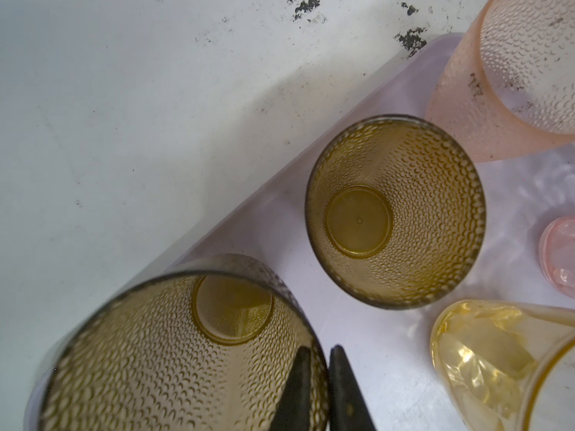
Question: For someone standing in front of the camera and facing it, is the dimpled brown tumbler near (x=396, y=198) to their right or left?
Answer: Left.

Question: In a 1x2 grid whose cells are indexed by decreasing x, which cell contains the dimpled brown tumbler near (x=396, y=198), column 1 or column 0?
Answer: Column 0.

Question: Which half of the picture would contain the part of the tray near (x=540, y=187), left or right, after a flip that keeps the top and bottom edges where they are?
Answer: Left.

